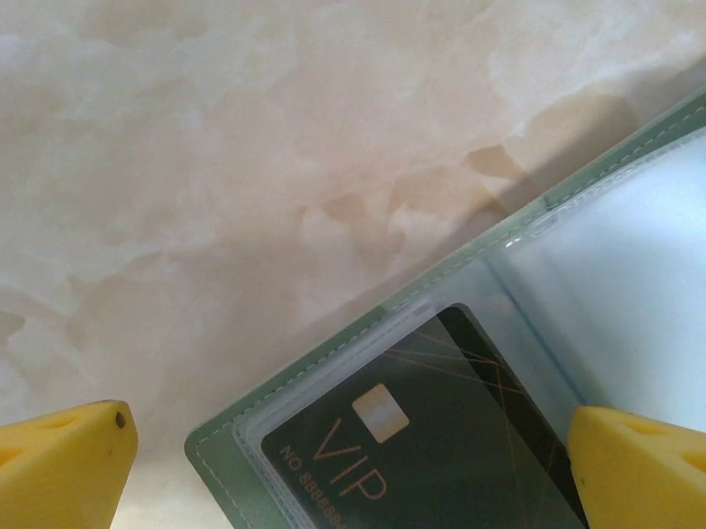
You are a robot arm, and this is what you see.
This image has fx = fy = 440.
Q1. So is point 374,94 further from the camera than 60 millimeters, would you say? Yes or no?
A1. yes

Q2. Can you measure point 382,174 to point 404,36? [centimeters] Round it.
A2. roughly 3 centimeters

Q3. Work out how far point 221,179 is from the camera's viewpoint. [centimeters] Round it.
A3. roughly 11 centimeters

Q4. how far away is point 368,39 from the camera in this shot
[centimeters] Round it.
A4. roughly 11 centimeters

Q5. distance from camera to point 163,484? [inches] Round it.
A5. roughly 4 inches

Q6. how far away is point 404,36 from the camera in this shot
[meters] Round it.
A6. roughly 0.10 meters

